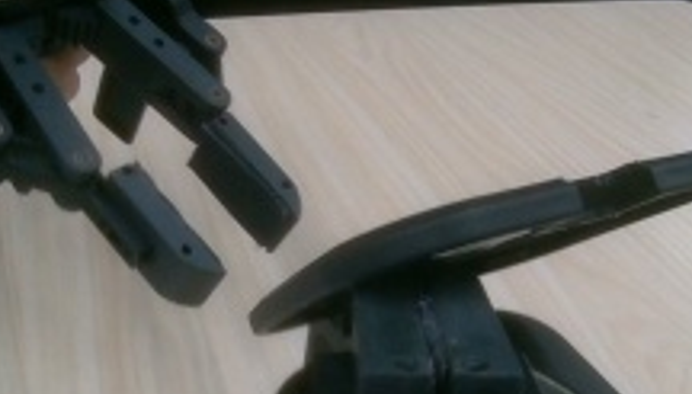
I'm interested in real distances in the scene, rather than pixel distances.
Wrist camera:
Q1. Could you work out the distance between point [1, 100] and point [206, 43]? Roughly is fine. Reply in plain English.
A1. Measured point to point, point [1, 100] and point [206, 43] are 70 mm apart.

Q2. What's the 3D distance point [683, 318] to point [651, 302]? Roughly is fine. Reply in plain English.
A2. The segment joining point [683, 318] and point [651, 302] has a length of 14 mm.

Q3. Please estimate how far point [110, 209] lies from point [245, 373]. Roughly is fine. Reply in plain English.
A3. Measured in 3D, the distance from point [110, 209] to point [245, 373] is 88 mm.

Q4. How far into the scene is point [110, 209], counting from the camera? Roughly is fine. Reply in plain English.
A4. The distance between the lens and point [110, 209] is 189 mm.

